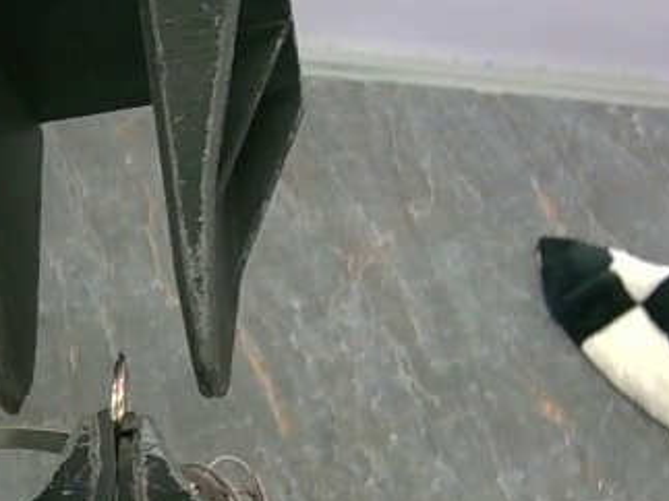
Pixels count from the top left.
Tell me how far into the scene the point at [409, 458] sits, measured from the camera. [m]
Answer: It's 0.527 metres away.
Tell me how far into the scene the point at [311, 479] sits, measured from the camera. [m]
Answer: It's 0.500 metres away.
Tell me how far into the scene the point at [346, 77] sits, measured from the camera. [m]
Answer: It's 0.699 metres away.
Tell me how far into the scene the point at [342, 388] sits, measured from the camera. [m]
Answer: It's 0.541 metres away.
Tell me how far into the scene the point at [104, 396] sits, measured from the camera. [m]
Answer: It's 0.488 metres away.
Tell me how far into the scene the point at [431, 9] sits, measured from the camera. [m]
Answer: It's 0.763 metres away.
